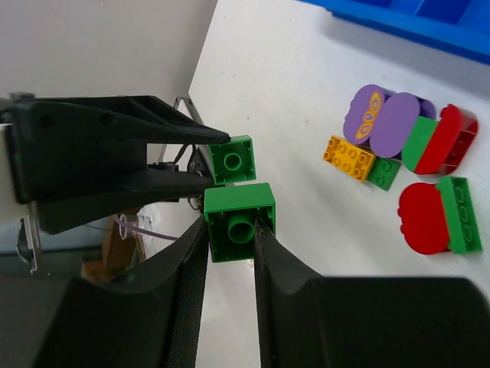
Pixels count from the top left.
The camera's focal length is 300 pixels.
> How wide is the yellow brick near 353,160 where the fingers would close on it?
~1.1 inches
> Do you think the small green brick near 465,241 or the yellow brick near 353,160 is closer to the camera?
the small green brick
